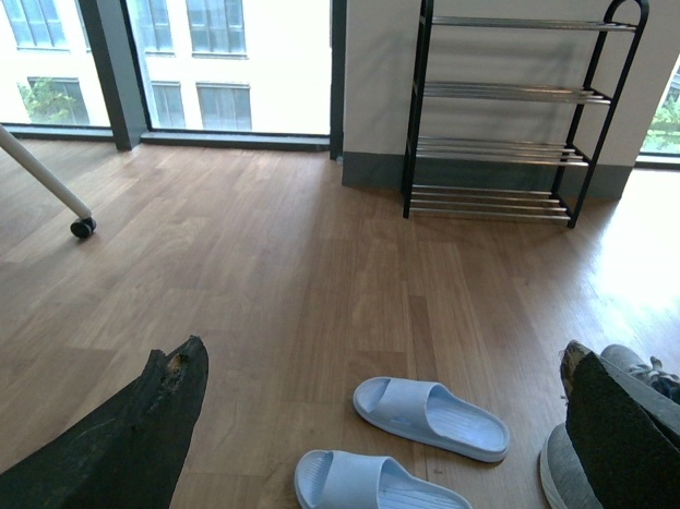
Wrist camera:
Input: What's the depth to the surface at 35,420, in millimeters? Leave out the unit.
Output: 655
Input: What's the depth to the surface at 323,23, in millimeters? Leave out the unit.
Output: 1735
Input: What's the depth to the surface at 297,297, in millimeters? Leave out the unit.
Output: 935
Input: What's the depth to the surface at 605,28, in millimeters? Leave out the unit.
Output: 1007
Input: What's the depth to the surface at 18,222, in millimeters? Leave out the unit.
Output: 1227
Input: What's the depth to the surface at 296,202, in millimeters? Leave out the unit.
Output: 1363
